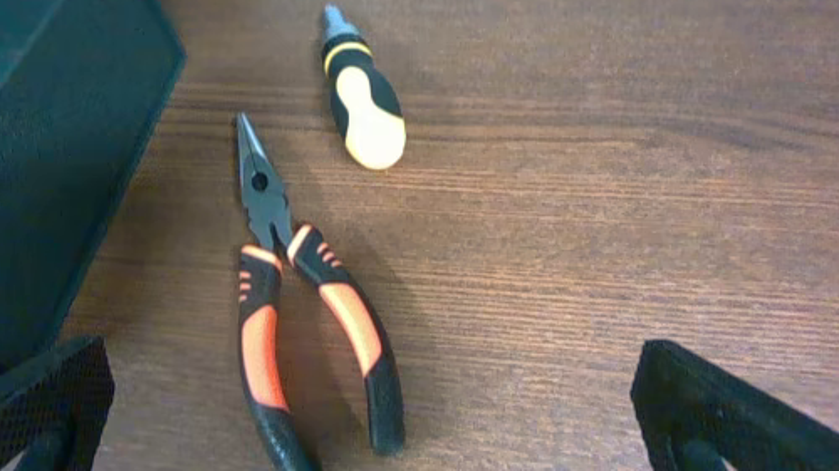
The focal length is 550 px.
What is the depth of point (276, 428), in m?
0.18
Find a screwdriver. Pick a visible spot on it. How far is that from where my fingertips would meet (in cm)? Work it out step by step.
Where the fingertips would meet: pixel (369, 367), depth ~ 9.5 cm
Screwdriver: pixel (366, 111), depth ~ 23.4 cm
Forward = object depth - fingertip depth = 23.4 - 9.5 = 13.9 cm
Right of the fingertips ~ -0.2 cm
Down from the fingertips ~ -5.9 cm
Straight-line distance = sqrt(forward**2 + right**2 + down**2) = sqrt(13.9**2 + (-0.2)**2 + (-5.9)**2) = 15.1 cm
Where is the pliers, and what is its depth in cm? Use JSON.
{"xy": [311, 255], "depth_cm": 21.3}
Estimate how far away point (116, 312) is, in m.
0.23
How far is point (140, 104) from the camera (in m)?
0.27
